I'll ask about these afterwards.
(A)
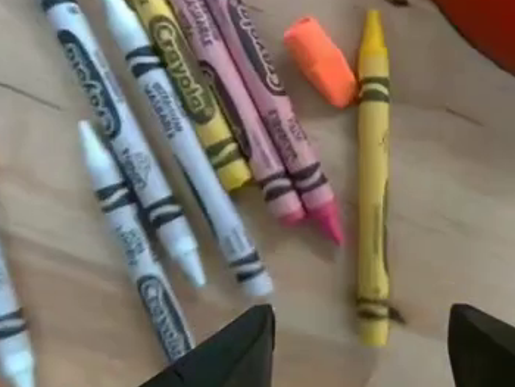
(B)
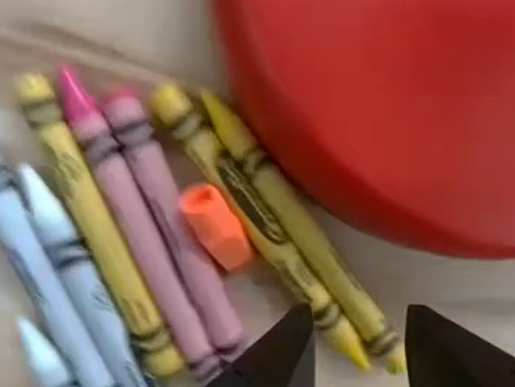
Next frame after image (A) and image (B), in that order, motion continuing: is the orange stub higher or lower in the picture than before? Lower
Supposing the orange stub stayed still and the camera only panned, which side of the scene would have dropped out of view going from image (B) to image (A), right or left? Right
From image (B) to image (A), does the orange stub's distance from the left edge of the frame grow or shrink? Grow
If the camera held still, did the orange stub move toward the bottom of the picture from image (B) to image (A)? No
